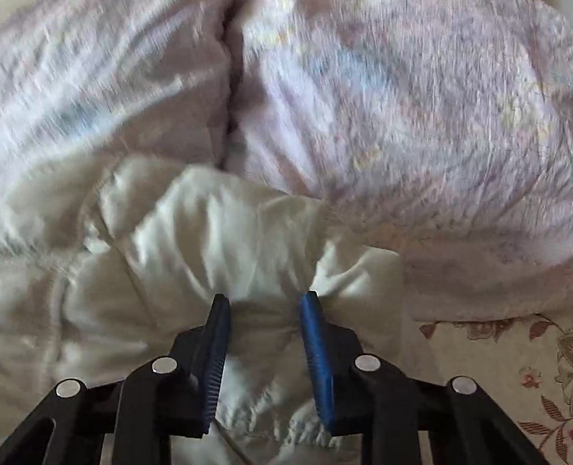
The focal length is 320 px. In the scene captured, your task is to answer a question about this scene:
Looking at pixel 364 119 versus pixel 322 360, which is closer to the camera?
pixel 322 360

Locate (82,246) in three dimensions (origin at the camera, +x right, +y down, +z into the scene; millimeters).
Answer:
(-92, 7, 126)

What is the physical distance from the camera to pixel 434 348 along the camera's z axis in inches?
9.17

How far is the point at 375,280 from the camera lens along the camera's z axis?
11.4 centimetres

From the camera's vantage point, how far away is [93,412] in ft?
0.194

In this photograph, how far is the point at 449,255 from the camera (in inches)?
9.86

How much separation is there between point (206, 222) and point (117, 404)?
0.079 meters

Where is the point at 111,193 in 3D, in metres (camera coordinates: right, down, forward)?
(-0.084, -0.018, 0.138)

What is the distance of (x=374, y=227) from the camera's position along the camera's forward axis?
10.10 inches

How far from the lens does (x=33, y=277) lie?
0.367 ft

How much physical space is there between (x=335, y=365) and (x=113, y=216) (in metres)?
0.114

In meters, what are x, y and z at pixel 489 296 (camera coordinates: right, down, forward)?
(0.183, 0.058, 0.246)

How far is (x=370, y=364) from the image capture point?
76mm

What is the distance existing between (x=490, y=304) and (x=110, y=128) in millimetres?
369

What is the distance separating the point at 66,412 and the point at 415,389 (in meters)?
0.082

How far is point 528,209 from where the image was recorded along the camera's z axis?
8.64 inches

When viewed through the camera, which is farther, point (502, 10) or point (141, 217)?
point (502, 10)

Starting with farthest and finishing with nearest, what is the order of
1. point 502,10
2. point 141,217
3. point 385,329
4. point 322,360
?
1. point 502,10
2. point 141,217
3. point 385,329
4. point 322,360

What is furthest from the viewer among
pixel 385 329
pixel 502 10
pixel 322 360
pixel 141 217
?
pixel 502 10

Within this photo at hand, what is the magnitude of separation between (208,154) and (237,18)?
0.421ft

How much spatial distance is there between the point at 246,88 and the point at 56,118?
193 millimetres

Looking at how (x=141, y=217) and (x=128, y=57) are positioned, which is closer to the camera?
(x=141, y=217)

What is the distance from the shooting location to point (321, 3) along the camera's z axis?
0.697 feet
